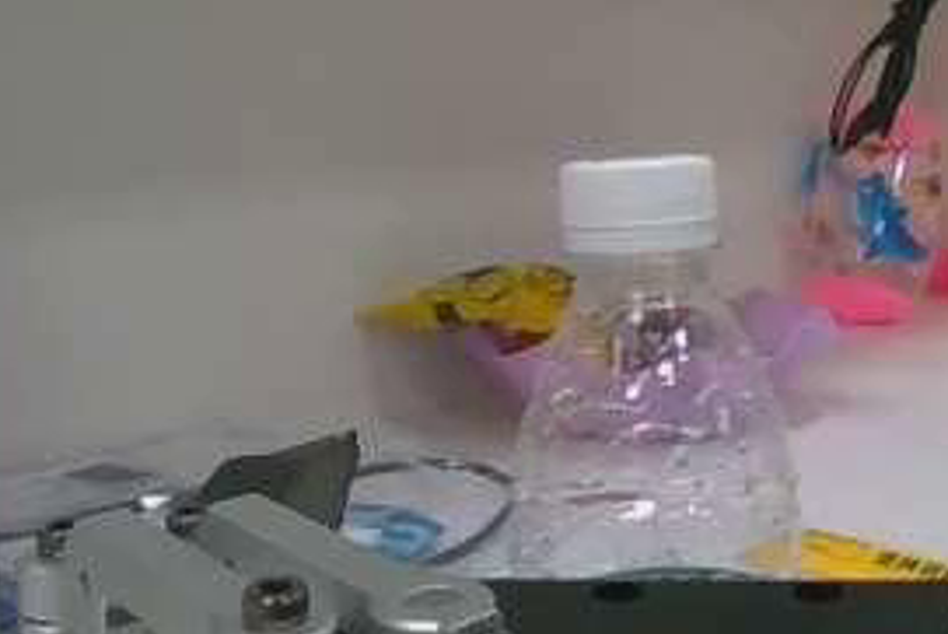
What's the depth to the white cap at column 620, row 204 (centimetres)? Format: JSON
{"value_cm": 27.1}

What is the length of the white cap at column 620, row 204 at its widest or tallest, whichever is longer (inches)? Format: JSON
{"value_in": 1.2}

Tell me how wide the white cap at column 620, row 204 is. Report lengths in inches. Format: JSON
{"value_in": 0.7}

